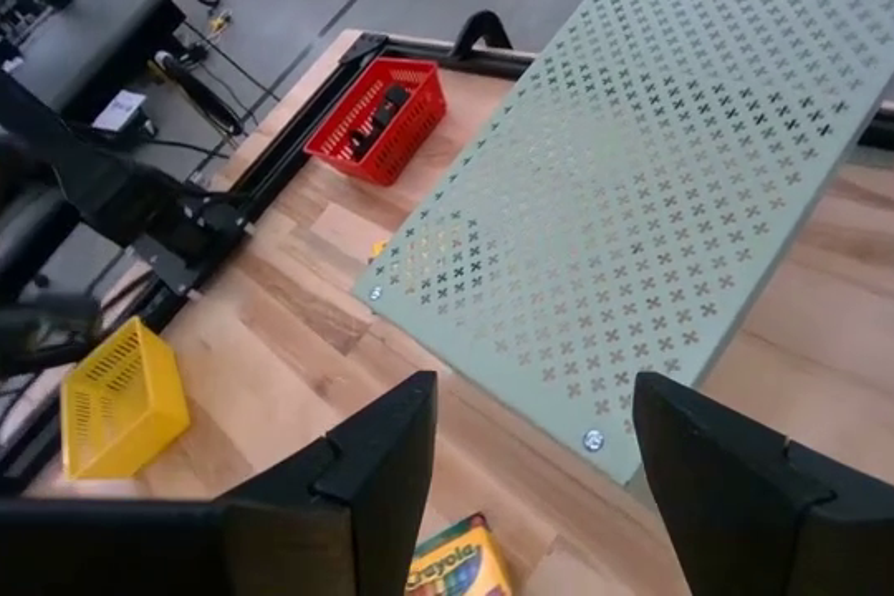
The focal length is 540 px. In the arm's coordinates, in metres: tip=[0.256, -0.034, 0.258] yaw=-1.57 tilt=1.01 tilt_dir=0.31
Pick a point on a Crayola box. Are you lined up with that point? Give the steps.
Crayola box: pixel (457, 570)
Where the gripper would land if lowered vertically: (706, 563)
Gap right in the image ~ -0.146 m
Gap up in the image ~ 0.000 m
Image right, in the arm's axes = (cos(yaw), sin(yaw)) = (cos(-1.57), sin(-1.57)) = (0.001, -1.000)
Image up, in the arm's axes = (-sin(yaw), cos(yaw)) = (1.000, 0.001)
Move = gap right * image right + gap up * image up = -0.146 * (0.001, -1.000) + 0.000 * (1.000, 0.001) = (0.000, 0.146) m
Target = tip + move = (0.256, -0.034) + (0.000, 0.146) = (0.256, 0.112) m
Distance to move = sqrt(0.000**2 + 0.146**2) = 0.146 m
Lined up (within 0.02 m)? 0.146 >= 0.02, so no
